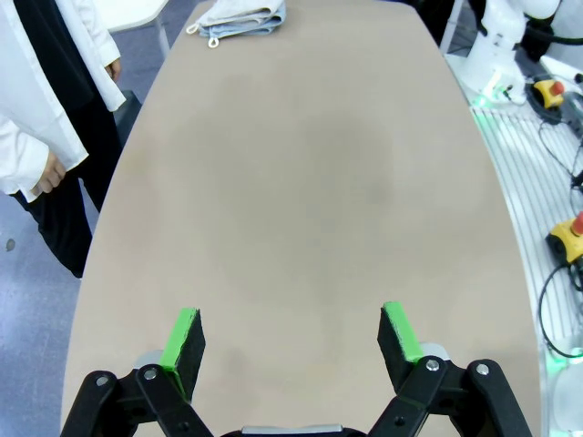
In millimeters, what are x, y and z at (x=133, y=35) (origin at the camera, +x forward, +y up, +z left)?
(2320, 1642, 1371)

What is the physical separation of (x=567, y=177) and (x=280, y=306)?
2.625 feet

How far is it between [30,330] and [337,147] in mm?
1602

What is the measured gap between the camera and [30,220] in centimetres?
144.8

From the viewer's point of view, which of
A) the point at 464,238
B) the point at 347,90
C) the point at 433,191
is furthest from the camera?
the point at 347,90

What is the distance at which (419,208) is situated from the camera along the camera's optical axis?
1.384 ft

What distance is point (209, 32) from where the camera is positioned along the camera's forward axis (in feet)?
2.081

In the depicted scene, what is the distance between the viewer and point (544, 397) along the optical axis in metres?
0.401

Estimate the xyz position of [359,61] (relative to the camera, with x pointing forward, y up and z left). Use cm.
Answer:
(58.5, 31.9, -13.4)

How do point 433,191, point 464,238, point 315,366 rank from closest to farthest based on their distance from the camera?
point 315,366 < point 464,238 < point 433,191

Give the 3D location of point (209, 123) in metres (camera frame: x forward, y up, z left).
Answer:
(0.501, 0.162, 0.131)

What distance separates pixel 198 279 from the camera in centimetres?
37.7

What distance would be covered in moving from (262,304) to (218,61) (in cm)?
48.4

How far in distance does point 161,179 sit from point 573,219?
0.770 metres

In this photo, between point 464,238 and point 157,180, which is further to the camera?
point 157,180

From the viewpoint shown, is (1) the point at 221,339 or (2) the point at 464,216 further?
(2) the point at 464,216

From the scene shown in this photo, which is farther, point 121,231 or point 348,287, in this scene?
point 121,231

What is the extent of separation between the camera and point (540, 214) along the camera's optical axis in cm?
58.1

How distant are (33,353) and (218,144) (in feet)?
4.756

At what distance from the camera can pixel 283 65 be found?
1.889 feet

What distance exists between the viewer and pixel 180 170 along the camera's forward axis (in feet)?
1.497

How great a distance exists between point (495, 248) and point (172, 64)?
2.195 ft

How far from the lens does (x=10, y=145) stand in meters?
0.424
